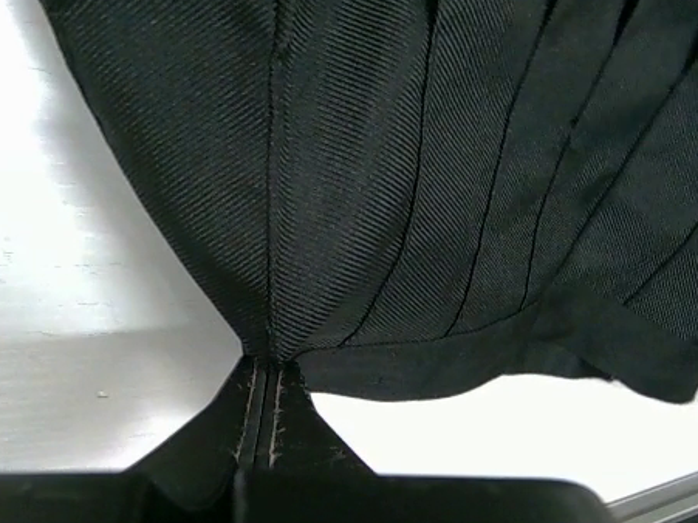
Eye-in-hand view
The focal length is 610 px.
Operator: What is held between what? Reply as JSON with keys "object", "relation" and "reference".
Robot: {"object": "black pleated fabric", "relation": "between", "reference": "gripper fingers"}
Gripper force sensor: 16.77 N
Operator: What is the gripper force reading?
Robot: 16.77 N
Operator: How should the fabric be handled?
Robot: Grip the edge gently, avoid creasing pleats
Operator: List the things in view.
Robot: Black pleated fabric, black gripper, shiny metallic surface
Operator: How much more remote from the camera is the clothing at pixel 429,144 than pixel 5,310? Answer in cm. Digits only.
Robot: 4.4
